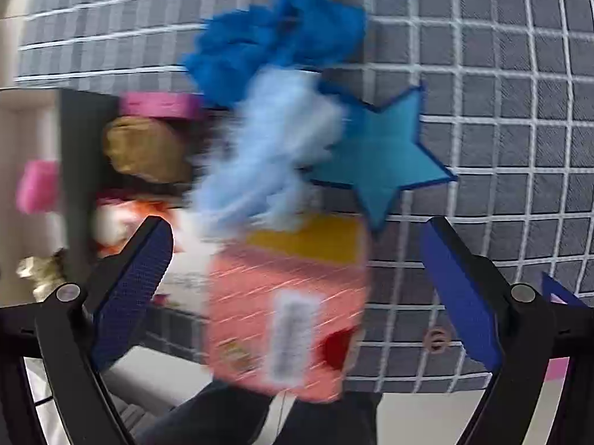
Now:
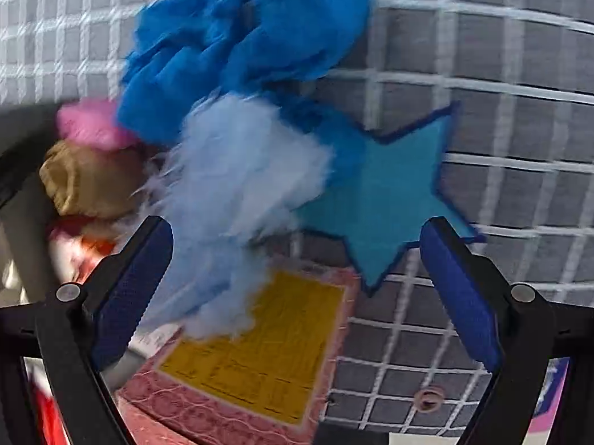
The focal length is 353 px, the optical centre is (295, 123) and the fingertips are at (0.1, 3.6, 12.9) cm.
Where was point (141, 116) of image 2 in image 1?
[214, 86]
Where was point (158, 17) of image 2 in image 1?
[220, 25]
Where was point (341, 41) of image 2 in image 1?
[349, 41]
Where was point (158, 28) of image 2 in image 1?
[224, 32]
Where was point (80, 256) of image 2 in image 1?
[130, 217]
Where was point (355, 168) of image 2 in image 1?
[358, 131]
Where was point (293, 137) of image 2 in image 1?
[322, 104]
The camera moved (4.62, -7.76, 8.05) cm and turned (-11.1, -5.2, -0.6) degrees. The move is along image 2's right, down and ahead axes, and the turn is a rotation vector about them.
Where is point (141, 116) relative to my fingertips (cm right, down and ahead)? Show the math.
Same point in image 1: (214, 86)
Lens distortion: too large to triangulate
Depth by eye ≈ 18.3 cm
Right of the camera ≈ -8.6 cm
Down from the camera ≈ -0.4 cm
From the fingertips = (right, down, depth) - fingertips = (-8.6, -0.4, 18.3) - (0.1, 3.6, 12.9) = (-8.7, -4.0, 5.4) cm
Is that point where the fingertips would close? no
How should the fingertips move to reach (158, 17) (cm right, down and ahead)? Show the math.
Same point in image 1: (220, 25)
Lens distortion: too large to triangulate
Depth by eye ≈ 20.2 cm
Right of the camera ≈ -8.6 cm
Down from the camera ≈ -6.7 cm
From the fingertips = (right, down, depth) - fingertips = (-8.6, -6.7, 20.2) - (0.1, 3.6, 12.9) = (-8.7, -10.3, 7.3) cm
Is that point where the fingertips would close? no
